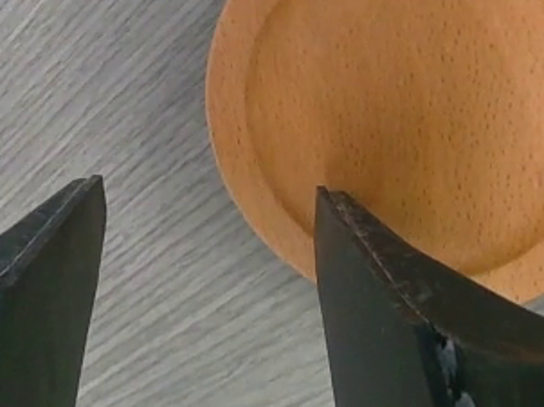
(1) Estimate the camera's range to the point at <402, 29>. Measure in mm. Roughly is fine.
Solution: 134
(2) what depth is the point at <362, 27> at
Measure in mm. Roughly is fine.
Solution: 137
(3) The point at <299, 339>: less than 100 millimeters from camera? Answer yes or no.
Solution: no
